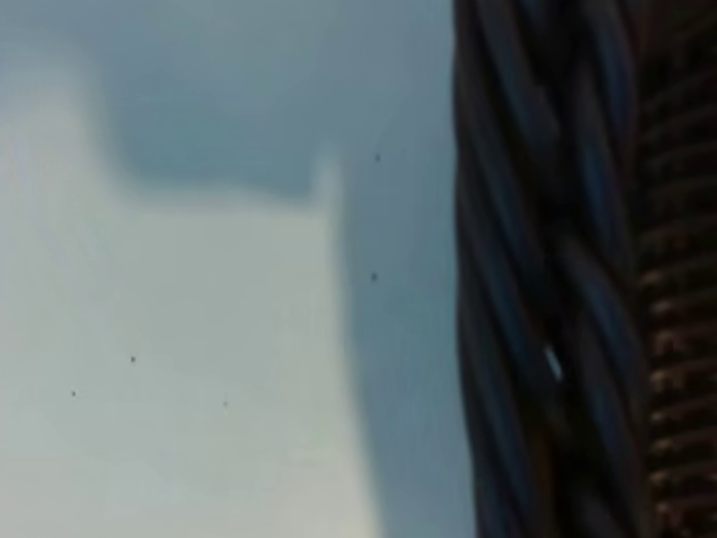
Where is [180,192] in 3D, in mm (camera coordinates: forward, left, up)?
(204, 34, 15)

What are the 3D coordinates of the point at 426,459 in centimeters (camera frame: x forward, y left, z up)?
(21.6, -1.3, -3.8)

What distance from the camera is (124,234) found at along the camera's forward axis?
20.6cm

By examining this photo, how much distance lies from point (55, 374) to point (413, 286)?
0.240ft

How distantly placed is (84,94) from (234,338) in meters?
0.055

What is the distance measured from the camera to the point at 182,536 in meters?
0.218

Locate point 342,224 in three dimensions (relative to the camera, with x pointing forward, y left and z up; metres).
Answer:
(0.206, 0.003, 0.009)

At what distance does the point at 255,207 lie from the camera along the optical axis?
205mm

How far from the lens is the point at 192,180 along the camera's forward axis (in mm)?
204

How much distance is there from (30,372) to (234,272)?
4.6 centimetres

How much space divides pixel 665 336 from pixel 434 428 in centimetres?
4.8

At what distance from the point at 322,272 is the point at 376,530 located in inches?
2.16

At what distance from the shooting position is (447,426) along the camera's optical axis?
0.704 ft

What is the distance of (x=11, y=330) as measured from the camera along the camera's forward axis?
20.9 centimetres

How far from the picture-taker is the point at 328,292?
8.22 inches

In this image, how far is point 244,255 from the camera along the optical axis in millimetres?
207

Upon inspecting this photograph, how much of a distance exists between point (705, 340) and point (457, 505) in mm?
58

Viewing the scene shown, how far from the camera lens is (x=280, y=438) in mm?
215
